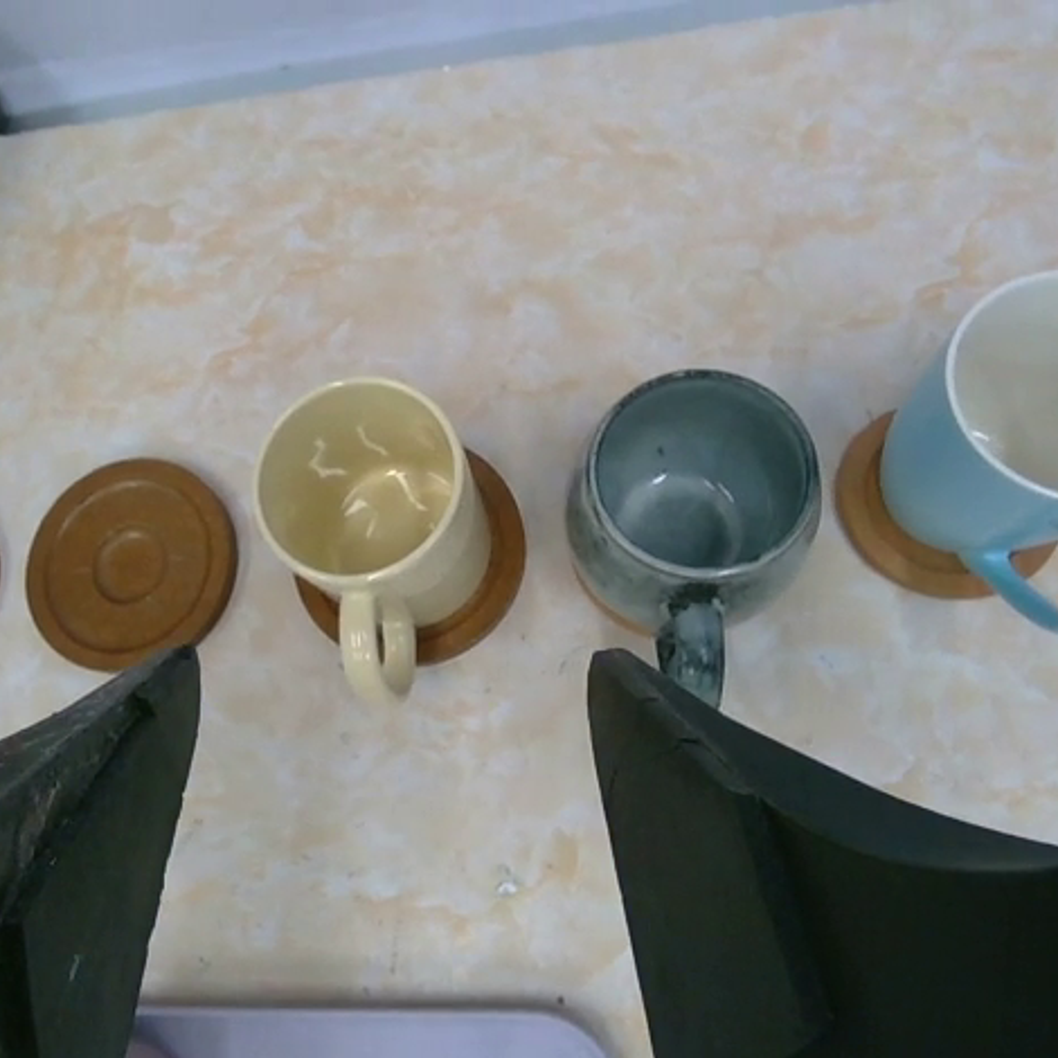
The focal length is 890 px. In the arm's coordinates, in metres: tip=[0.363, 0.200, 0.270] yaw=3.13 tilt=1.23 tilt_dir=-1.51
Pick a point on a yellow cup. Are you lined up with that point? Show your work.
Yellow cup: pixel (368, 500)
Where the gripper would land, going straight down: (515, 787)
Gap right in the image ~ -0.061 m
Gap up in the image ~ 0.128 m
Image right, in the arm's axes = (cos(yaw), sin(yaw)) = (cos(3.13), sin(3.13)) = (-1.000, 0.012)
Image up, in the arm's axes = (-sin(yaw), cos(yaw)) = (-0.012, -1.000)
Move = gap right * image right + gap up * image up = -0.061 * (-1.000, 0.012) + 0.128 * (-0.012, -1.000) = (0.059, -0.129) m
Target = tip + move = (0.363, 0.200) + (0.059, -0.129) = (0.422, 0.071) m
Length of the move = sqrt(0.059**2 + (-0.129)**2) = 0.142 m
Lined up (within 0.02 m)? 0.142 >= 0.02, so no
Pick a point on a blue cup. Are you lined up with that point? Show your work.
Blue cup: pixel (1014, 437)
Where the gripper would land, going straight down: (515, 787)
Gap right in the image ~ 0.210 m
Gap up in the image ~ 0.132 m
Image right, in the arm's axes = (cos(yaw), sin(yaw)) = (cos(3.13), sin(3.13)) = (-1.000, 0.012)
Image up, in the arm's axes = (-sin(yaw), cos(yaw)) = (-0.012, -1.000)
Move = gap right * image right + gap up * image up = 0.210 * (-1.000, 0.012) + 0.132 * (-0.012, -1.000) = (-0.212, -0.129) m
Target = tip + move = (0.363, 0.200) + (-0.212, -0.129) = (0.151, 0.071) m
Length of the move = sqrt((-0.212)**2 + (-0.129)**2) = 0.248 m
Lined up (within 0.02 m)? 0.248 >= 0.02, so no
